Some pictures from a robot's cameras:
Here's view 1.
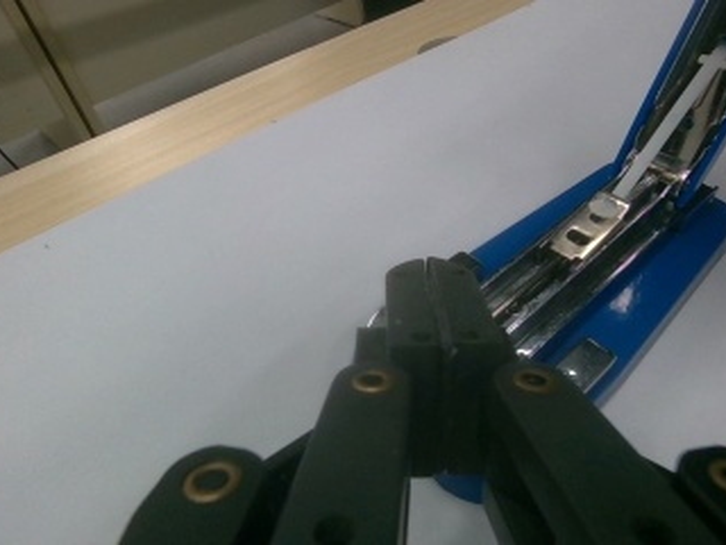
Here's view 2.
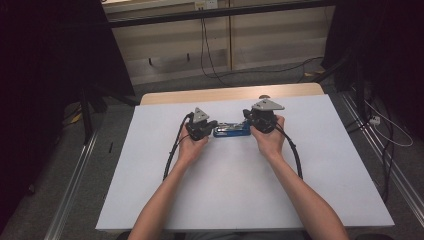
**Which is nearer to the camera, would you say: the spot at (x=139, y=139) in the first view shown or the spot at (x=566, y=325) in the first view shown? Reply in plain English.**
The closer one is the spot at (x=566, y=325) in the first view shown.

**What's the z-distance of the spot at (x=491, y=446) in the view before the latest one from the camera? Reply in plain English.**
Roughly 7.4 cm from the viewpoint.

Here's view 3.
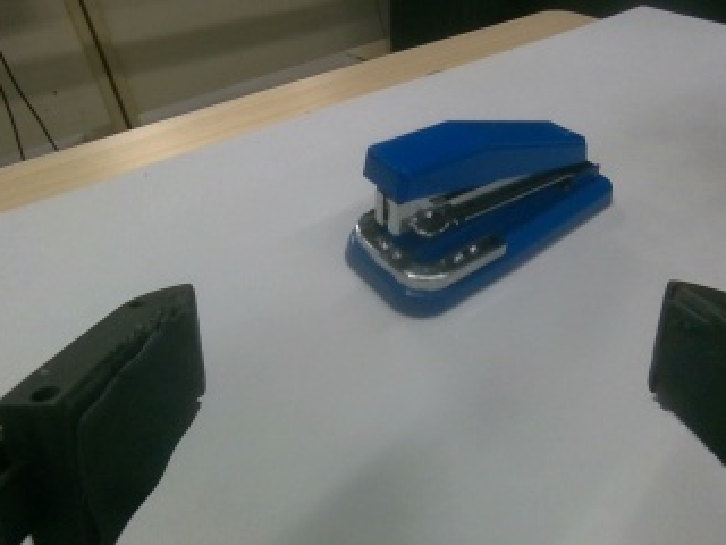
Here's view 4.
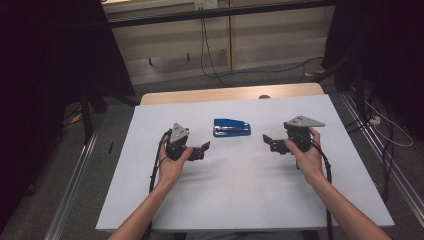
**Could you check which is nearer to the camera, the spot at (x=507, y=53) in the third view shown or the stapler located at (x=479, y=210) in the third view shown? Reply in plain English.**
That's the stapler located at (x=479, y=210) in the third view shown.

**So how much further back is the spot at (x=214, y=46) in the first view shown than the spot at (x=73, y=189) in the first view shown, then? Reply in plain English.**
My estimate is 109.7 cm.

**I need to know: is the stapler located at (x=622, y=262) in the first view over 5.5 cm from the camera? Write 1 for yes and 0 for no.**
1

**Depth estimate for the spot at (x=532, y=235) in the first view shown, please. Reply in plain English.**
I'd say 15.5 cm.

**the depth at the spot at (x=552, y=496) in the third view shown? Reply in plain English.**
It's roughly 14.1 cm from the lens.

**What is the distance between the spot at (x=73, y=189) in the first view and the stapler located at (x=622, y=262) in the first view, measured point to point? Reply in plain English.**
roughly 25.4 cm

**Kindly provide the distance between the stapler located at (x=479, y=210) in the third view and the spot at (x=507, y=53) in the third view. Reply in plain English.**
Roughly 26.1 cm in a straight line.

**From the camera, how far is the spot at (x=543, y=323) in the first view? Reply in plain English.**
11.8 cm from the camera.

